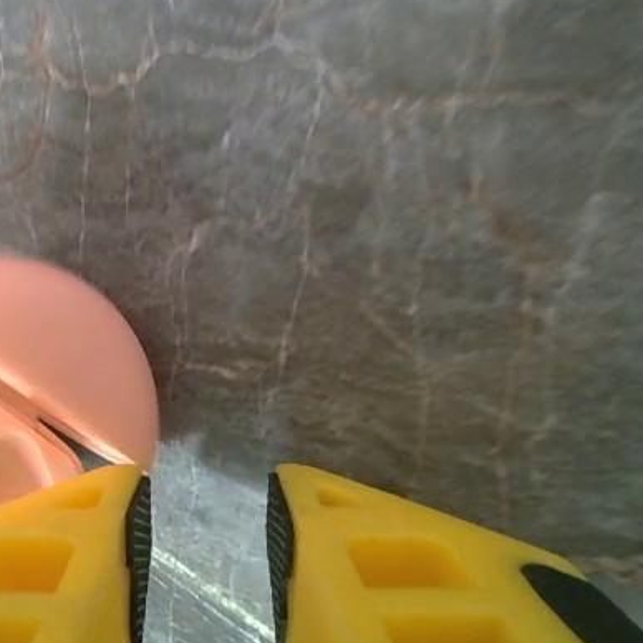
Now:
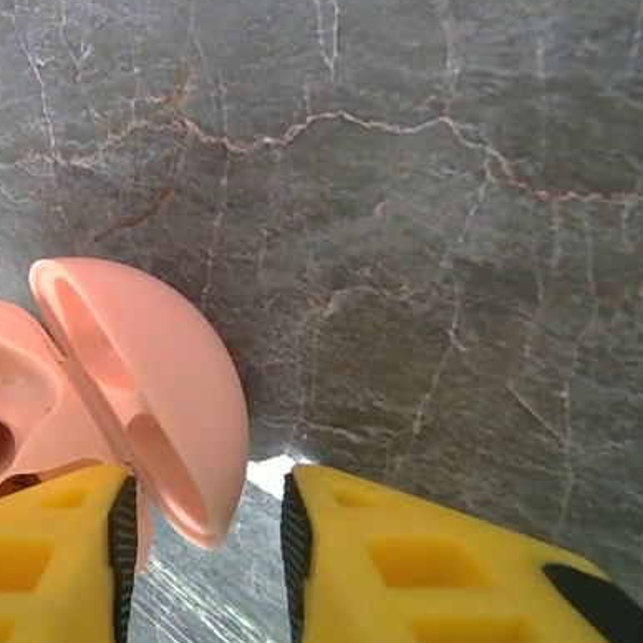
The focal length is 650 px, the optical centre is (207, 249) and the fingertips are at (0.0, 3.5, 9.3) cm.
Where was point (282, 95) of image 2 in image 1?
[130, 32]
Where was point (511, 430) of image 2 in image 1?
[368, 351]
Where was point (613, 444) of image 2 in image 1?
[461, 357]
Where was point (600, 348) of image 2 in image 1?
[440, 260]
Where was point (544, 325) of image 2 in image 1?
[387, 241]
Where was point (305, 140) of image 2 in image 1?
[155, 76]
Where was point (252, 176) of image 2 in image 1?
[111, 117]
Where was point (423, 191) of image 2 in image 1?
[264, 115]
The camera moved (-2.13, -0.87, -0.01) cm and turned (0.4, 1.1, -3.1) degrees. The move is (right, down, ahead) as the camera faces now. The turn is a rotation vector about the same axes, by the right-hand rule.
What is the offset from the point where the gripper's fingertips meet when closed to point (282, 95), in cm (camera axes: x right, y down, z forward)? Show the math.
Match in image 1: (130, 32)
Lens distortion: small
Corrected for the turn = (130, 32) rotated by (-0.4, -1.1, 3.1) degrees = (129, 32)
Parallax in x = 129 − 282 = -153 px
Pixels from centre = 129 − 207 = -78 px
Depth = (focal length × move right − pixels from centre × move ahead) ÷ parallax = (650 × (-2.13) − (-78) × (-0.01)) ÷ (-153) = (-1384.5 − 0.78) ÷ (-153) = -1385.28 ÷ (-153) = 9.1 cm
Right of the camera = (x − centre x) × depth ÷ focal length = (282 − 207) × 9.1 ÷ 650 = 1.1 cm
Down from the camera = (y − centre y) × depth ÷ focal length = (95 − 249) × 9.1 ÷ 650 = -2.2 cm
From the fingertips = (right, down, depth) − fingertips = (1.1, -2.2, 9.1) − (0.0, 3.5, 9.3) = (1.1, -5.7, -0.2) cm
Would closing now pinch that exact spot? no
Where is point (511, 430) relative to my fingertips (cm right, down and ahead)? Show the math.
Match in image 1: (368, 351)
Lens distortion: small
Corrected for the turn = (368, 351) rotated by (-0.4, -1.1, 3.1) degrees = (349, 363)
Parallax in x = 349 − 511 = -162 px
Pixels from centre = 349 − 207 = 142 px
Depth = (focal length × move right − pixels from centre × move ahead) ÷ parallax = (650 × (-2.13) − 142 × (-0.01)) ÷ (-162) = (-1384.5 − (-1.42)) ÷ (-162) = -1383.08 ÷ (-162) = 8.5 cm
Right of the camera = (x − centre x) × depth ÷ focal length = (511 − 207) × 8.5 ÷ 650 = 4.0 cm
Down from the camera = (y − centre y) × depth ÷ focal length = (430 − 249) × 8.5 ÷ 650 = 2.4 cm
From the fingertips = (right, down, depth) − fingertips = (4.0, 2.4, 8.5) − (0.0, 3.5, 9.3) = (4.0, -1.1, -0.8) cm
Would closing now pinch that exact spot? maybe
